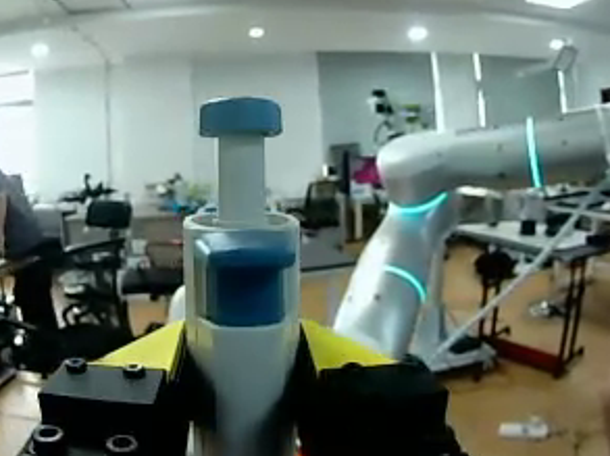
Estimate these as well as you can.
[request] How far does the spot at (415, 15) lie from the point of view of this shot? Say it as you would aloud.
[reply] Three hundred ninety-five centimetres
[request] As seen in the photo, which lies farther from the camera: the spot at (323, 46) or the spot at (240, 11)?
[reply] The spot at (323, 46)
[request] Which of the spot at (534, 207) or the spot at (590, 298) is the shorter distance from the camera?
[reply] The spot at (590, 298)
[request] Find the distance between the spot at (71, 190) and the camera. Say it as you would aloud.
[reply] Four hundred seventy-six centimetres
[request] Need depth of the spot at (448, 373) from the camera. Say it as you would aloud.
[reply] Two hundred thirty-six centimetres
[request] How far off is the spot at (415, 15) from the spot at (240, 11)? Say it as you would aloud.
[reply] One hundred seventy-five centimetres
